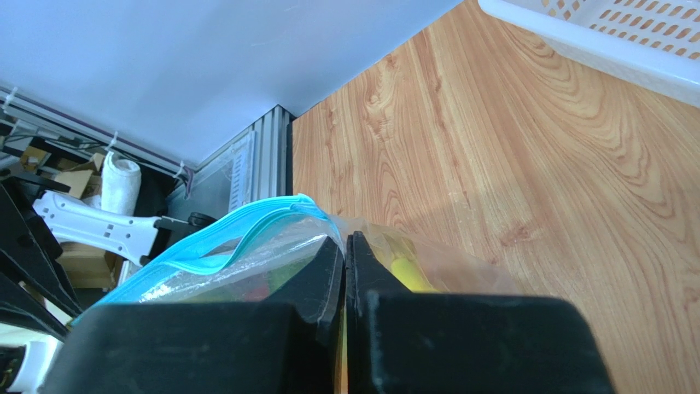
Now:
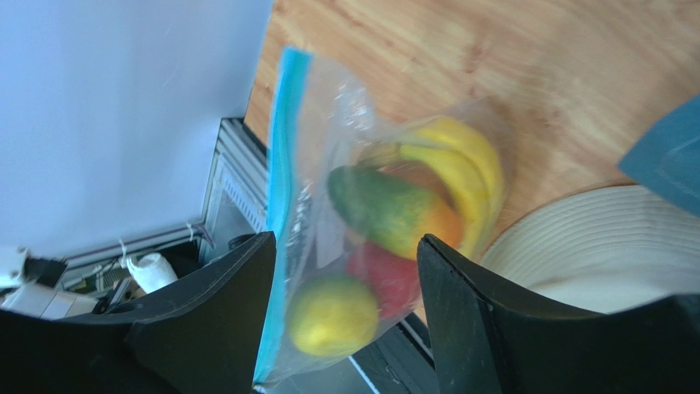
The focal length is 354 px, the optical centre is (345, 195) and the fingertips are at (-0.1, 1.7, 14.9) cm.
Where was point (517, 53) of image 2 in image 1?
[555, 263]
